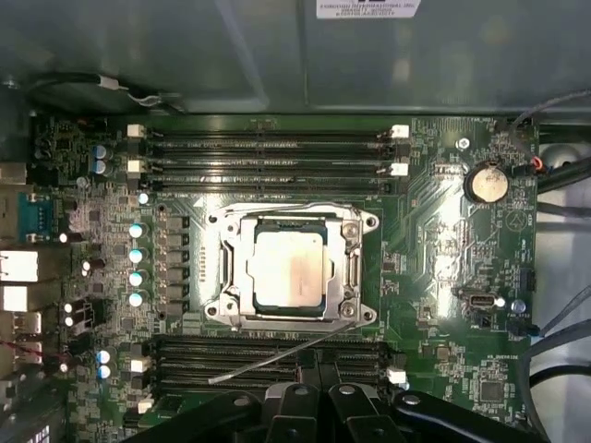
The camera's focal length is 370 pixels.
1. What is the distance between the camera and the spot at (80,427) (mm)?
230mm
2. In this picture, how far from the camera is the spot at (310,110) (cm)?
21.2cm
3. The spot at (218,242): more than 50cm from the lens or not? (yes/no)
No
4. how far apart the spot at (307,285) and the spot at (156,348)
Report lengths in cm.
9.7cm
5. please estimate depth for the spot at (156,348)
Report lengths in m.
0.214m
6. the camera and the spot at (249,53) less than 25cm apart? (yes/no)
Yes
